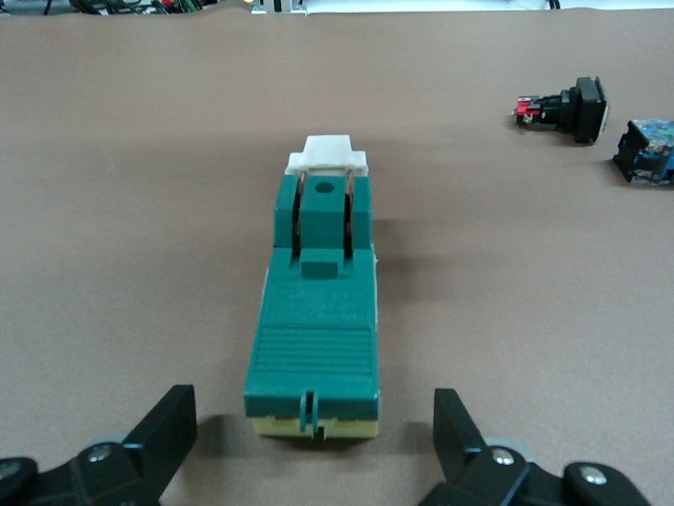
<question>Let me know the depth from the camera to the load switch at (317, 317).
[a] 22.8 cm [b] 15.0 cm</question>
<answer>b</answer>
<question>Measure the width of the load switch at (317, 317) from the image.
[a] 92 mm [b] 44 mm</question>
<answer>b</answer>
